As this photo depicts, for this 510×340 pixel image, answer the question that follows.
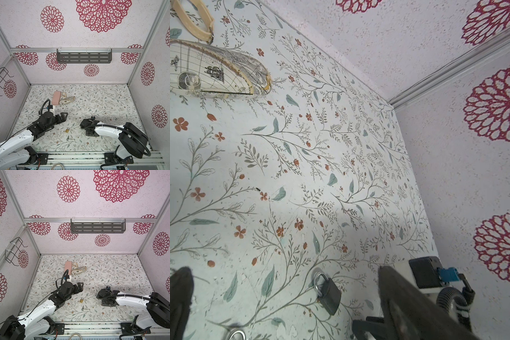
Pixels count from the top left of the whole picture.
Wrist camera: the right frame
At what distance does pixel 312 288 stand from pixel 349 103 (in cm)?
42.8

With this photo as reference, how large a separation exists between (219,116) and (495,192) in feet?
2.44

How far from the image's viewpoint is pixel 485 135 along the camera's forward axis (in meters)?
0.71

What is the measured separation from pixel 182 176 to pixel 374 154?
0.46 meters

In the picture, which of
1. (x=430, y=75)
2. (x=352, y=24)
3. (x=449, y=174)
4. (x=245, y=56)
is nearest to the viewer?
(x=245, y=56)

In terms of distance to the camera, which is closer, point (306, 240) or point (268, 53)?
point (306, 240)

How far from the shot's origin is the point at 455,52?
0.73 m

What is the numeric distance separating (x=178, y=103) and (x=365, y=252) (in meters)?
0.38

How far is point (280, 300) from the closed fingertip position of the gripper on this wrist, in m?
0.17

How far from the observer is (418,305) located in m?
0.08

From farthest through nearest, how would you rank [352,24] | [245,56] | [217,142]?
[352,24] > [245,56] > [217,142]

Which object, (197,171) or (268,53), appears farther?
(268,53)

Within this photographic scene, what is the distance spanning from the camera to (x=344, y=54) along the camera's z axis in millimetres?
616

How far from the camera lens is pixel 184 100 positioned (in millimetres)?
189

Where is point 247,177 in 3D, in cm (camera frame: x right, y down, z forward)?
(-12.1, 1.0, 22.8)

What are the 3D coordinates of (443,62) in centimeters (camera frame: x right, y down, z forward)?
(33.2, -34.0, 76.0)

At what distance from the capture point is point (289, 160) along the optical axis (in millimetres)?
299

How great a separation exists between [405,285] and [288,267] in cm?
19.5

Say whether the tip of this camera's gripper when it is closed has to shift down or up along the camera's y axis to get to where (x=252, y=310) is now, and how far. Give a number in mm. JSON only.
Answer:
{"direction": "down", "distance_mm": 92}

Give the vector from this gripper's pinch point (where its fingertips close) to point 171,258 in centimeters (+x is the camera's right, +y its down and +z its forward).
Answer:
(-12.6, 2.7, 5.0)

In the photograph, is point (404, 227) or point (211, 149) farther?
point (404, 227)

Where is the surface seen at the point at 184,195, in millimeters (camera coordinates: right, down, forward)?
(-159, 25, 163)

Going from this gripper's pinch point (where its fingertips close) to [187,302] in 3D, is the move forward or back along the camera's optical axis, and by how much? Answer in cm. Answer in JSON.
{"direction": "back", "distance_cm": 1.8}

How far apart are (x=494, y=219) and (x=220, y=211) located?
0.73m

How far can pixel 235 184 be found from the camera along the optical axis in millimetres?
212

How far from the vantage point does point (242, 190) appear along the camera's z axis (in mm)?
217

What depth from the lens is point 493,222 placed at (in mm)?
669
